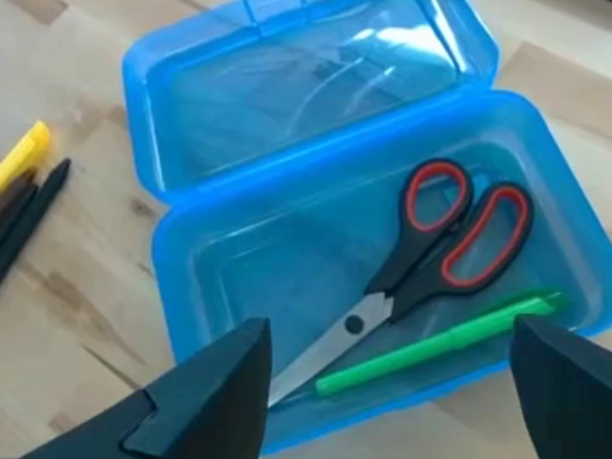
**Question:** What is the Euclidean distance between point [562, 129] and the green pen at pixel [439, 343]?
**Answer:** Approx. 6 in

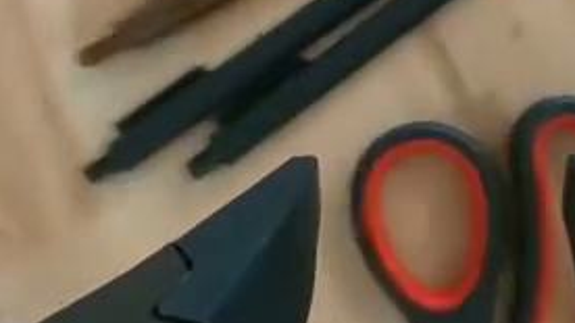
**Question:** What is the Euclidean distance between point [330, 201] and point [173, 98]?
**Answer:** Approx. 2 in

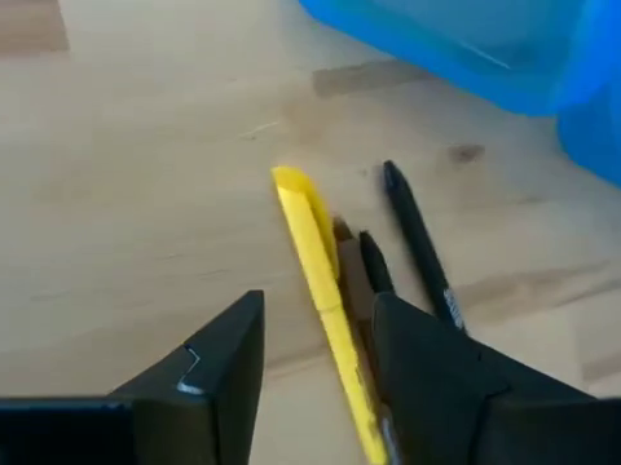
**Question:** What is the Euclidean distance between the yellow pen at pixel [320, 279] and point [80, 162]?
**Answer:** Approx. 4 in

